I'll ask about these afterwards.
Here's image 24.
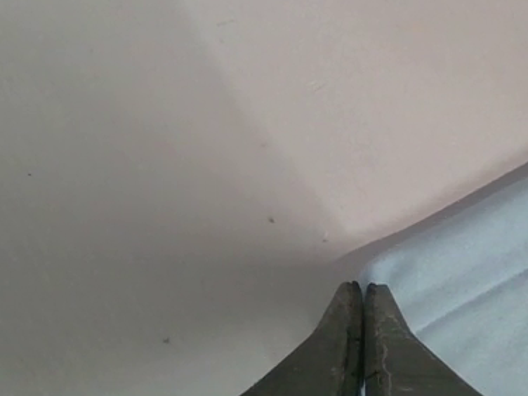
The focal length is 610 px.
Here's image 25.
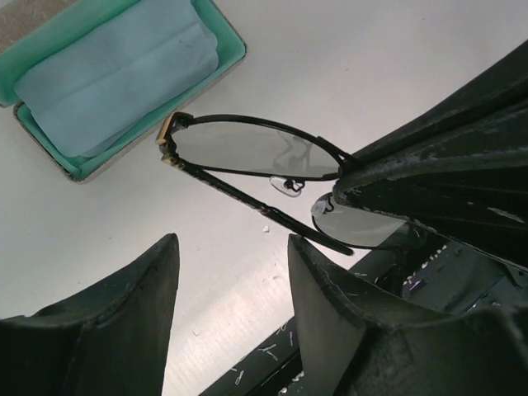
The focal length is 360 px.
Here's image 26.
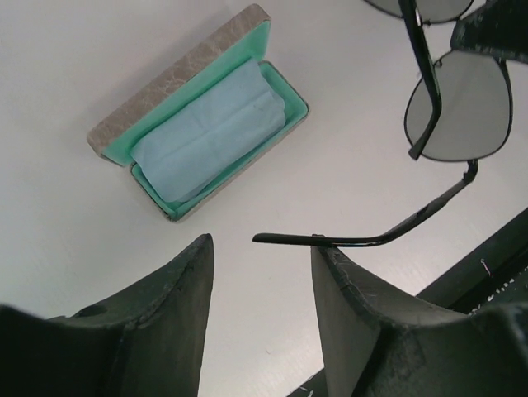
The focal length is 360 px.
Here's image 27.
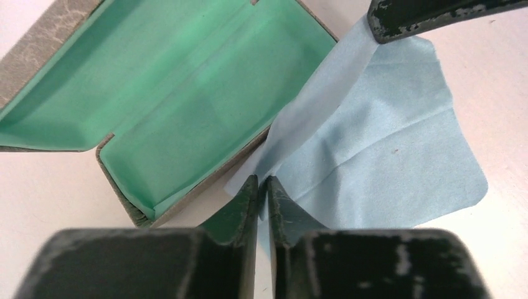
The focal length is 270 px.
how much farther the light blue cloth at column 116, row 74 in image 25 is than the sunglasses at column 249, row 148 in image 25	12.9 centimeters.
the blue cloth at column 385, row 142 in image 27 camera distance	14.9 centimeters.
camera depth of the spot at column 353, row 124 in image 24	15.4 centimeters.
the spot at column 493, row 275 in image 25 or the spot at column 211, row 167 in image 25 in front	The spot at column 211, row 167 in image 25.
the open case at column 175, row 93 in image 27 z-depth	17.8 centimeters.
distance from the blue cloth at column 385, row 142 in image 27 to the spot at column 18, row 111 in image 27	17.8 centimeters.
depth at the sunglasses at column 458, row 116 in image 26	18.3 centimeters.
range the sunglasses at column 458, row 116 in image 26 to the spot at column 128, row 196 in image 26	26.4 centimeters.
